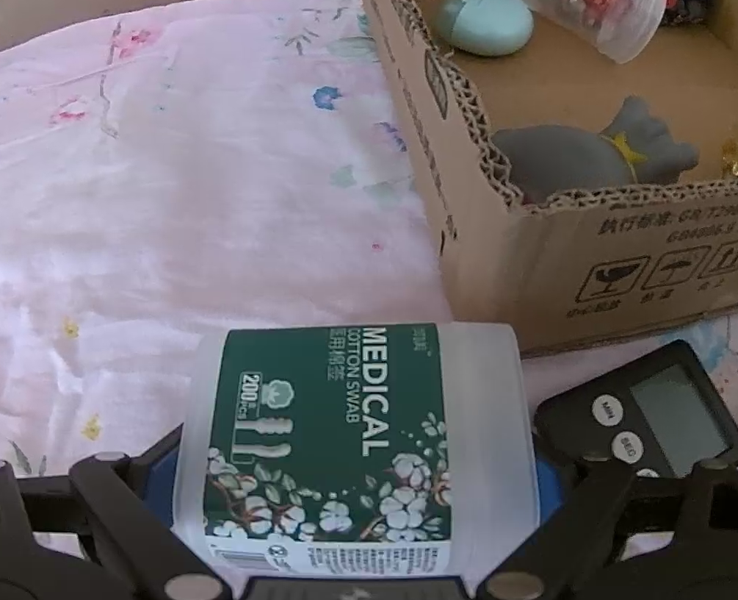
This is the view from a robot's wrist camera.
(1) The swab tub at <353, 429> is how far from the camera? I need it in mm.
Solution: 118 mm
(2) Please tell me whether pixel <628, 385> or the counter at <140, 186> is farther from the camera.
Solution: The counter at <140, 186>
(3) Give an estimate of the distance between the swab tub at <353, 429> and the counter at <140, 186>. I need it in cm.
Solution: 16.2 cm
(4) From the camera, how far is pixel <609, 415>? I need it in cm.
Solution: 15.9 cm
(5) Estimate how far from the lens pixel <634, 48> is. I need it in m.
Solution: 0.239 m
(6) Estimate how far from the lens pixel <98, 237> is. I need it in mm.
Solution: 206 mm
